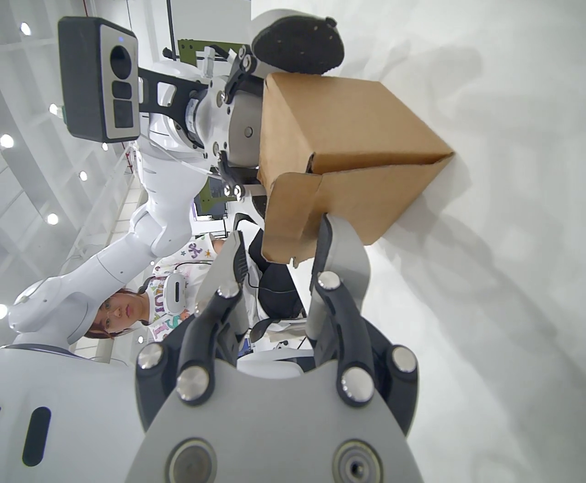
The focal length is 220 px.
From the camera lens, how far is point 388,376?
6.1 cm

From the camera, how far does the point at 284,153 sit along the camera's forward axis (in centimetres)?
11.6

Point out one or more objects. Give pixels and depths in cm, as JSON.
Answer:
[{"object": "carton", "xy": [348, 118], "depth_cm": 10.8}]

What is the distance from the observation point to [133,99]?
137 mm

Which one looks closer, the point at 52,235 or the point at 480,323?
the point at 480,323

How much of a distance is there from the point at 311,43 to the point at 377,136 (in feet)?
0.217

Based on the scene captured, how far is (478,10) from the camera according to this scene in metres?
0.081

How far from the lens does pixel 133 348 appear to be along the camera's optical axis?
3.942m

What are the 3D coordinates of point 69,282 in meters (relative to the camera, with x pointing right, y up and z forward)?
(-0.440, -0.110, 0.410)

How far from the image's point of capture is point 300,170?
0.101 meters

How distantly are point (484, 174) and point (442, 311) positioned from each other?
8.2cm

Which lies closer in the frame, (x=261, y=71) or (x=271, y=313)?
(x=261, y=71)

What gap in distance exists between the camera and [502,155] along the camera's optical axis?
8.6 centimetres

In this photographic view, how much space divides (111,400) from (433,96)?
0.521 m

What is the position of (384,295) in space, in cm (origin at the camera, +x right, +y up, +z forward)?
(8.0, -5.5, 17.7)

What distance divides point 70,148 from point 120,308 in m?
5.508

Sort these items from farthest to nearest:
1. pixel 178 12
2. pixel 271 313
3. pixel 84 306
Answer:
pixel 178 12 > pixel 271 313 > pixel 84 306

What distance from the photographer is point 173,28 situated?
42.40 inches
